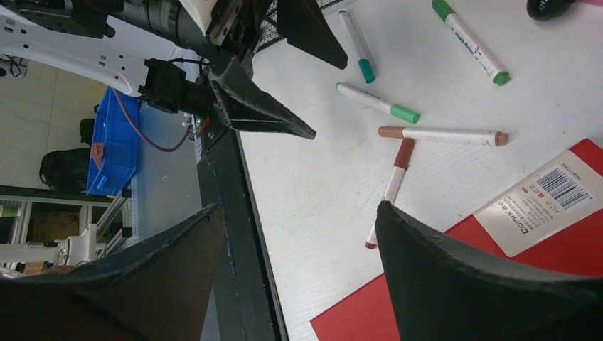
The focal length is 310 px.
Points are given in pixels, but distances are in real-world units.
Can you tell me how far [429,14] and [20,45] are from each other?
1.700 ft

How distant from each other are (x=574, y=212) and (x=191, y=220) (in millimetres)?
251

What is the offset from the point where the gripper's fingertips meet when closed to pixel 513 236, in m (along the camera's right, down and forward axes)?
(0.164, 0.031, 0.084)

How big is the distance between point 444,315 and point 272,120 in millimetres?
219

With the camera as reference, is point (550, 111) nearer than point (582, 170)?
No

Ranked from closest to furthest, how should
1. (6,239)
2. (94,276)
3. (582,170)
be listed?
(94,276) < (582,170) < (6,239)

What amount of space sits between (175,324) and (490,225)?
0.243m

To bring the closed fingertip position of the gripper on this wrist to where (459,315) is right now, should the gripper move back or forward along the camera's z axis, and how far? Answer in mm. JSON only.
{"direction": "back", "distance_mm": 78}

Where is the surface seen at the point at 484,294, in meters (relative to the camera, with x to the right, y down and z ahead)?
(0.037, 0.024, 0.061)

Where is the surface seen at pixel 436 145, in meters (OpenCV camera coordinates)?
(0.134, -0.027, 0.305)

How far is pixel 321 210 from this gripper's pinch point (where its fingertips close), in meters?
0.246

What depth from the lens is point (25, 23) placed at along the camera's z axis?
398 mm

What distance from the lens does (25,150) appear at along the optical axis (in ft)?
7.591

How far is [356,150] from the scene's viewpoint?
0.370m

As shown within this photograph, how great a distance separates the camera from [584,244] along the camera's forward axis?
0.678ft

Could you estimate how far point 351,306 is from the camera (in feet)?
1.052

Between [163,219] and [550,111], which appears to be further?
[163,219]

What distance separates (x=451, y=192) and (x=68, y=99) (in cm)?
325.6

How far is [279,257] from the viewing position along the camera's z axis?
1.413ft

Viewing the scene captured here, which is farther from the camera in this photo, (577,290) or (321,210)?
(321,210)

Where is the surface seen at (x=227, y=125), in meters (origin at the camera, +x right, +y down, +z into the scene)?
(-0.068, -0.044, 0.283)

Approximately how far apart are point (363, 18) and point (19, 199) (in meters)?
2.855

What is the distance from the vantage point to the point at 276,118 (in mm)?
269

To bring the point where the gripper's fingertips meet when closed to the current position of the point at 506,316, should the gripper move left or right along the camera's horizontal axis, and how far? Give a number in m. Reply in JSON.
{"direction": "right", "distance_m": 0.038}

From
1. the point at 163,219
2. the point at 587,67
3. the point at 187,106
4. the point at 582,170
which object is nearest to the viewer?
the point at 582,170

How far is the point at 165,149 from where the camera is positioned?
2.179ft

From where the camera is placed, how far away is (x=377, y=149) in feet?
1.150
